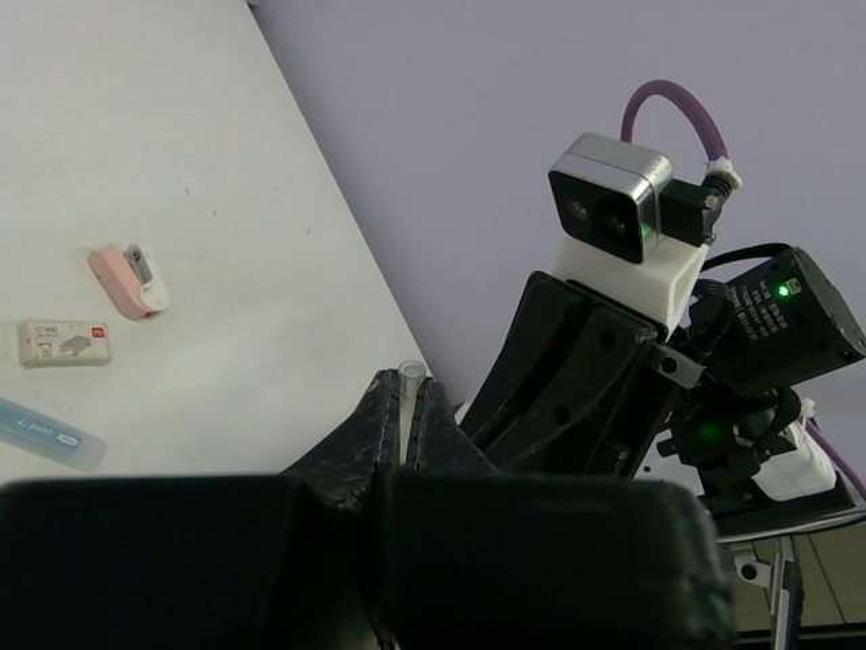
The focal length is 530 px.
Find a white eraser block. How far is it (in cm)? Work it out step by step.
Position in the image: (49, 344)
Opposite edges: (64, 321), (64, 366)
Size in the image = 366 − 321 = 45 px
Physical size ≈ 3.2 cm
Distance = focal length × physical size ÷ size in the image = 530 × 3.2 ÷ 45 = 37.7 cm
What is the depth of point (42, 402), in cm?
36.5
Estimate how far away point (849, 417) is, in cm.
68.4
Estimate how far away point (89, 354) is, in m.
0.390
